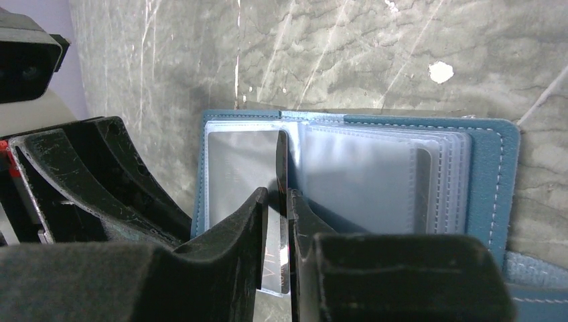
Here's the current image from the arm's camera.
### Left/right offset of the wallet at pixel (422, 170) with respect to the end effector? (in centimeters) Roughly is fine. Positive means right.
5

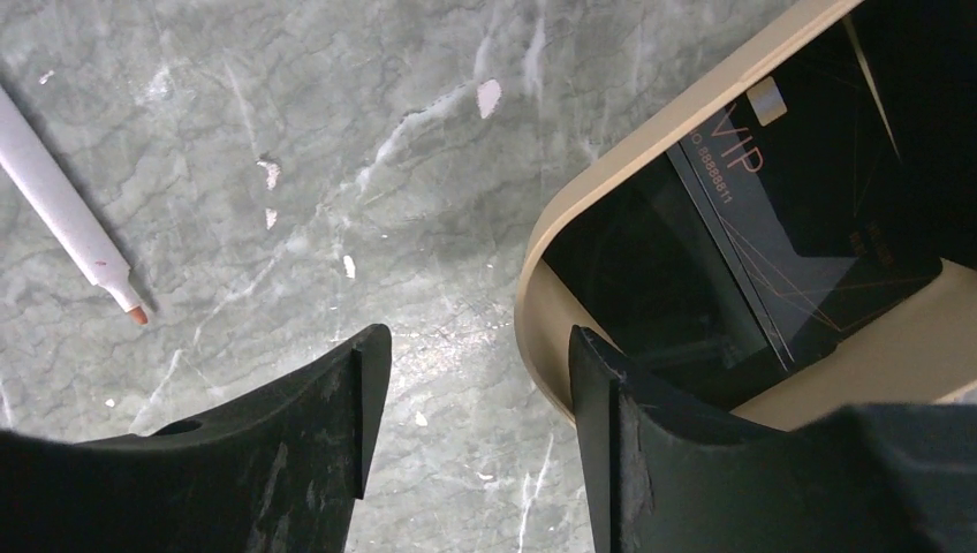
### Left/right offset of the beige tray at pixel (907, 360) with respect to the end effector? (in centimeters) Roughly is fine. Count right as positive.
13

